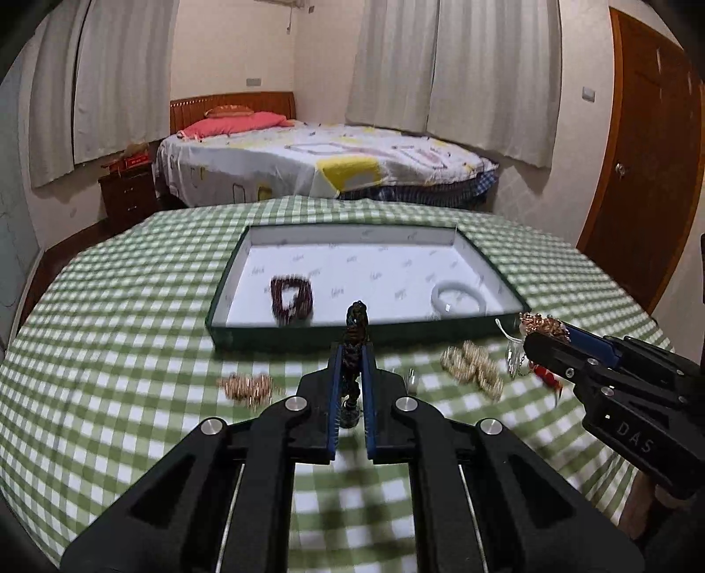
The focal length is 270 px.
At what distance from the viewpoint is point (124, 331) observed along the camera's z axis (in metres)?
0.219

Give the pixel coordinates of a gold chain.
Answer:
[247, 387]

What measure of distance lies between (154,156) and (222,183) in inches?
58.60

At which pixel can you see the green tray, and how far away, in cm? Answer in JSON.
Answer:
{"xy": [494, 273], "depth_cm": 31.7}

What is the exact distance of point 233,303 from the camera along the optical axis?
0.273 m

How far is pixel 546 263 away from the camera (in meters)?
0.418

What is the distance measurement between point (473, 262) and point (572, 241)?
1552mm

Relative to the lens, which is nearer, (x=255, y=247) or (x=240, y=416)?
(x=240, y=416)

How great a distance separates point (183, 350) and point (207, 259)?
0.167 meters

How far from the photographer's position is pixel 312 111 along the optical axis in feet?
7.609

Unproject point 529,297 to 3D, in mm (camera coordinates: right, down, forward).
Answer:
(249, 19, 324)

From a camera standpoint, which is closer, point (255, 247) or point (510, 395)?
point (510, 395)

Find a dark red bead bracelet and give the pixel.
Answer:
(292,296)

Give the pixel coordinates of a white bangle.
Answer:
(458, 296)

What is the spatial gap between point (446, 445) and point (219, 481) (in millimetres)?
60

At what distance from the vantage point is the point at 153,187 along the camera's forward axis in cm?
153.2

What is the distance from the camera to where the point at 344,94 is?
2004 millimetres

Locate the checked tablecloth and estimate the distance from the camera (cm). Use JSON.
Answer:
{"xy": [132, 335], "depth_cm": 21.6}

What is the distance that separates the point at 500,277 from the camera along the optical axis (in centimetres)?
30.3

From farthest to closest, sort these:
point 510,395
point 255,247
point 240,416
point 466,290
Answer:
point 255,247, point 466,290, point 510,395, point 240,416

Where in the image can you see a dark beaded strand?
(356, 326)

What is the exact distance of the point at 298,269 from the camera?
33.6 centimetres

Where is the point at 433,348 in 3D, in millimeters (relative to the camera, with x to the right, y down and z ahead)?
(76, 60, 244)
